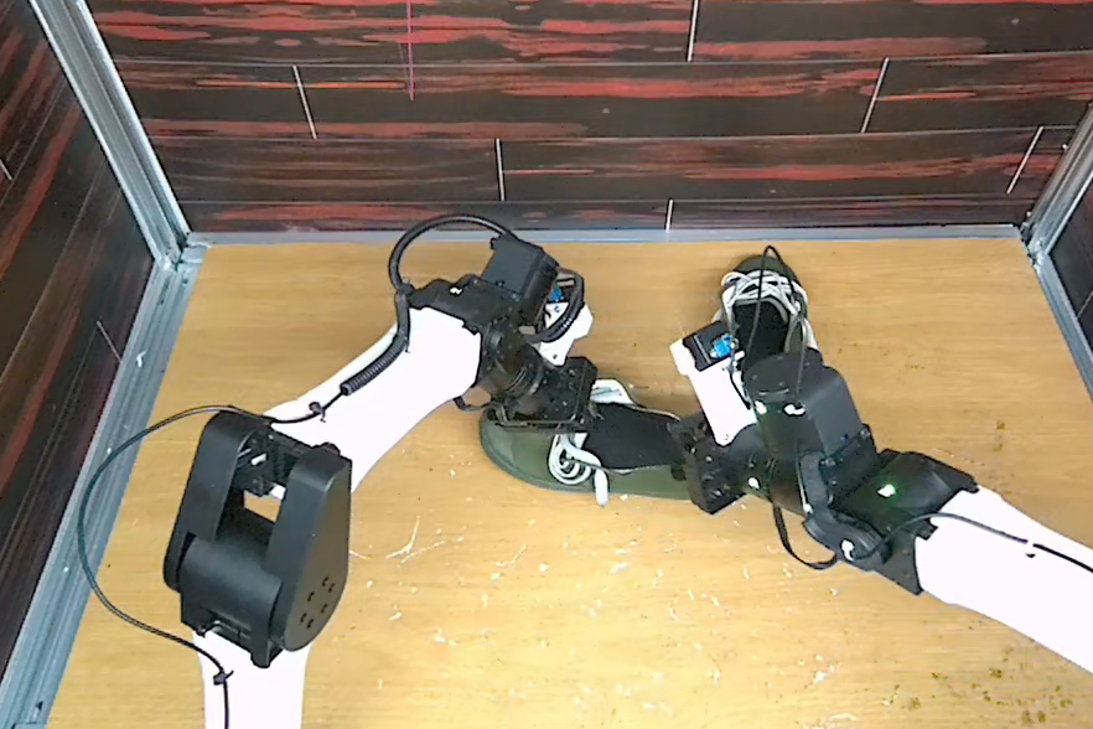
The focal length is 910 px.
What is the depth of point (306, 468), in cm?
51.8
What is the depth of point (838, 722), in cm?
83.9
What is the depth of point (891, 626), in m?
0.897
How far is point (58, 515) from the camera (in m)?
1.007
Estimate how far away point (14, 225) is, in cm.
92.1
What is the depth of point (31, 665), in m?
0.910
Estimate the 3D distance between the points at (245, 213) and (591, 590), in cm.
69.9
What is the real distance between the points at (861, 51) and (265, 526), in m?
0.826
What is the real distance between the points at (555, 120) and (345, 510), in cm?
67.4
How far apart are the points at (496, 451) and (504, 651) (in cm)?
19.7
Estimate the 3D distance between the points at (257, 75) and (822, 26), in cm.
64.0
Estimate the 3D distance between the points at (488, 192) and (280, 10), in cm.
33.9
